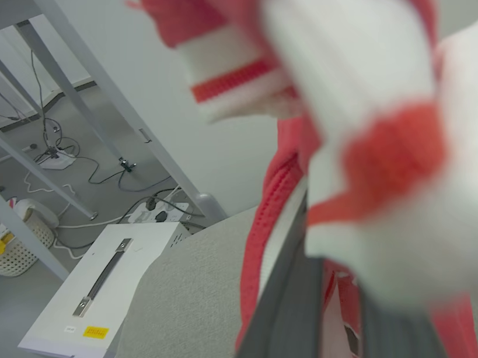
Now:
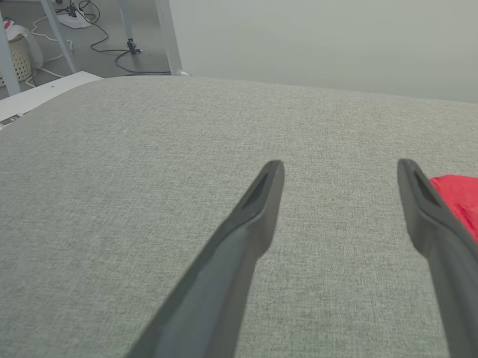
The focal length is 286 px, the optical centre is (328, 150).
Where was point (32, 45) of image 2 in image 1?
[42, 210]
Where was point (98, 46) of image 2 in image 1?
[95, 178]
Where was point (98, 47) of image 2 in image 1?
[96, 179]
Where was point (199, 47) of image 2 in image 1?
[206, 171]
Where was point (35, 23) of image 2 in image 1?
[25, 180]
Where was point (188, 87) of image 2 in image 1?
[239, 245]
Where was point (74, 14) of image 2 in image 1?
[56, 156]
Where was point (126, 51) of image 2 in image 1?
[123, 171]
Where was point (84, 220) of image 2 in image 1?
out of view
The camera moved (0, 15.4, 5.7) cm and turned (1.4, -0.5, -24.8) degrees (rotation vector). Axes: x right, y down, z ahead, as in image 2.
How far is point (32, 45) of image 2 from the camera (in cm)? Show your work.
Match in image 1: (42, 210)
Lens distortion: too large to triangulate
Depth ≈ 91.2 cm
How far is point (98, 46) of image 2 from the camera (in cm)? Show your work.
Match in image 1: (95, 178)
Lens distortion: too large to triangulate
Depth ≈ 117.0 cm
